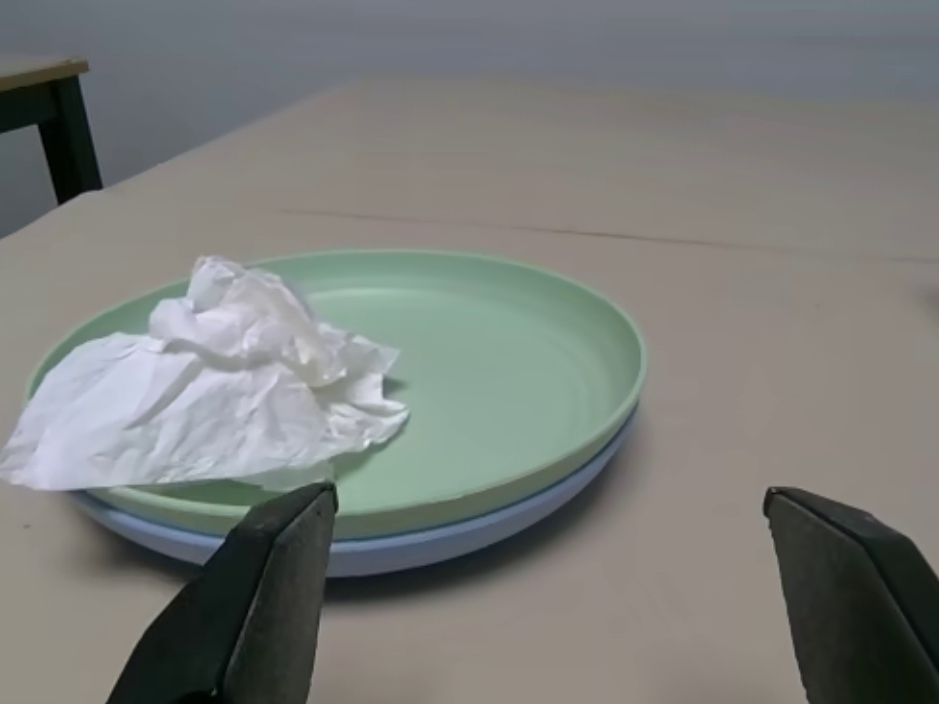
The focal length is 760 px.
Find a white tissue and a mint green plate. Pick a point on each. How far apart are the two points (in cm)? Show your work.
White tissue: pixel (241, 387), depth ≈ 19.2 cm
Mint green plate: pixel (520, 372), depth ≈ 26.1 cm
Gap in the image plane ≈ 7.5 cm
Depth gap = 26.1 − 19.2 = 6.9 cm
Straight-line distance = √(gap in the image plane² + depth gap²) = √(7.5² + 6.9²) = 10.2 cm
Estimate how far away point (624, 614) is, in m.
0.191
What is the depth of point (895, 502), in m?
0.232
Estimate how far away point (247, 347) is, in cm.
19.7
